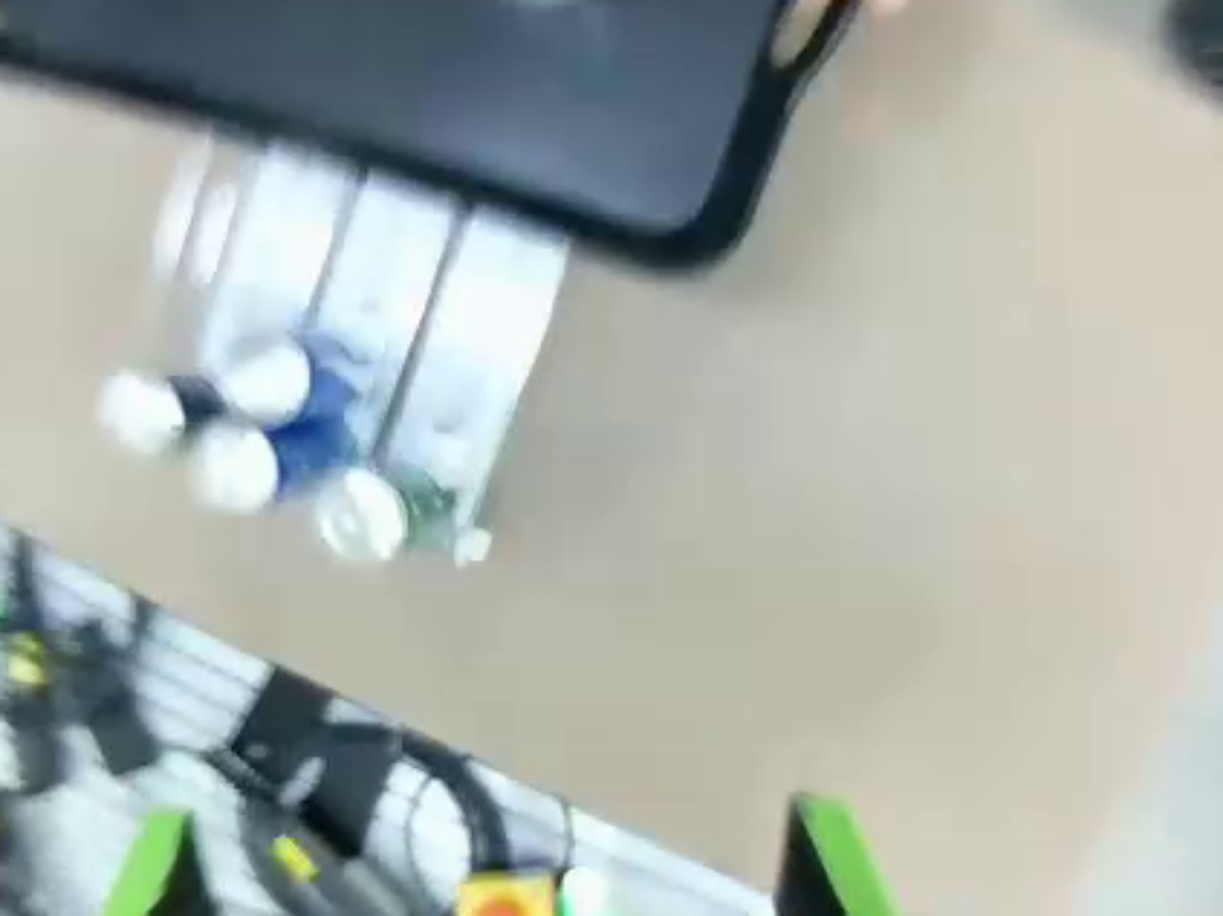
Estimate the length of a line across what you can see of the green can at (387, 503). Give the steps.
Physical span ≈ 4.8 cm
Edge pixels: (387, 469), (387, 562)
Span in pixels = 562 − 469 = 93 px
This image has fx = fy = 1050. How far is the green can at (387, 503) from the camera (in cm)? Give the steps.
Distance from the camera = focal length × physical span ÷ span in pixels = 1050 × 4.8 ÷ 93 = 54.2 cm
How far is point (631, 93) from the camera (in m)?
0.405
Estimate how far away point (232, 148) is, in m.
0.670
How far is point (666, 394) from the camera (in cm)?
64.0
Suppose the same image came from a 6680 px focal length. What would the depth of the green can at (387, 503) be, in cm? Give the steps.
Distance from the camera = focal length × physical span ÷ span in pixels = 6680 × 4.8 ÷ 93 = 344.8 cm
